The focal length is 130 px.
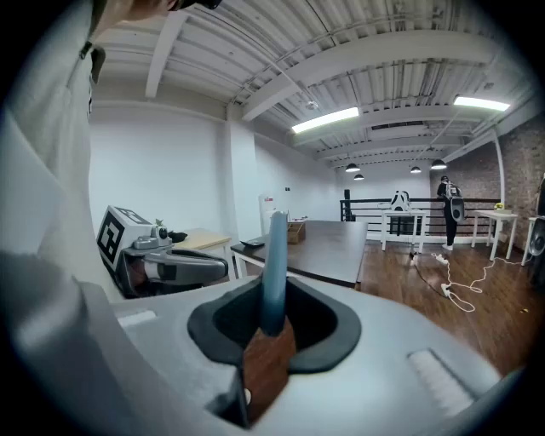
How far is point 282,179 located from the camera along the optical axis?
329.1cm

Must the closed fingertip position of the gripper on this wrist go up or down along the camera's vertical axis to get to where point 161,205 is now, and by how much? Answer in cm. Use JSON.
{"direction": "up", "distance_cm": 18.7}

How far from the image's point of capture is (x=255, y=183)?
92.79 inches

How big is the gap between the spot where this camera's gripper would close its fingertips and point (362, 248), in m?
0.742

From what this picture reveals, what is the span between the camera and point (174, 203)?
5.183 feet

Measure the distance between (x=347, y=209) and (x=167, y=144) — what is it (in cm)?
443.0

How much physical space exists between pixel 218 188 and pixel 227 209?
15.84 inches

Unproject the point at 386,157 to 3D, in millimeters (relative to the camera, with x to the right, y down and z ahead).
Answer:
(4492, -2366, 4035)

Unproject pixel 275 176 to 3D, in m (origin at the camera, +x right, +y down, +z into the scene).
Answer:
(0.006, -0.951, 3.099)

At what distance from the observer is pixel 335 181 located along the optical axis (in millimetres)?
5814

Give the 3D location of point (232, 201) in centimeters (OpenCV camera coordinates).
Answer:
(-69.7, -23.1, 206.7)

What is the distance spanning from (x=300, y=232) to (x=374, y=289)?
4.002 ft

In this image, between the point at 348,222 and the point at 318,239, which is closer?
the point at 318,239

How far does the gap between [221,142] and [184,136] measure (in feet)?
2.152

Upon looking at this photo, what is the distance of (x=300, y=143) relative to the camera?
3333mm

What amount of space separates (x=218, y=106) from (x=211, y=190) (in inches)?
60.76

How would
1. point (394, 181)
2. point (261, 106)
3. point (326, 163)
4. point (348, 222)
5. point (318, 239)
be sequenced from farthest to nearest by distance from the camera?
point (326, 163), point (394, 181), point (261, 106), point (348, 222), point (318, 239)

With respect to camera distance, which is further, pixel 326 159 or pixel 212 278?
pixel 326 159

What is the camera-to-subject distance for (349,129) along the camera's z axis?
2457 millimetres

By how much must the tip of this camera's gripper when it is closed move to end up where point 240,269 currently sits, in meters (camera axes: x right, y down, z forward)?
(-0.244, 0.340, 0.776)

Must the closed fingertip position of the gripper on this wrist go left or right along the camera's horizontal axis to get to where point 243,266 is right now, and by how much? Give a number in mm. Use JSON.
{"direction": "left", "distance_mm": 222}

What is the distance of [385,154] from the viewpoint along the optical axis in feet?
13.238

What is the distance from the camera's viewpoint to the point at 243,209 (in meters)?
2.183

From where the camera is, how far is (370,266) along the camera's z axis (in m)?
1.641

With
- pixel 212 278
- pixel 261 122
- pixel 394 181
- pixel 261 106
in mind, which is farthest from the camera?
pixel 394 181

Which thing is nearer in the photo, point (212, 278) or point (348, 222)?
point (212, 278)

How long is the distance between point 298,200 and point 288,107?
2.432m
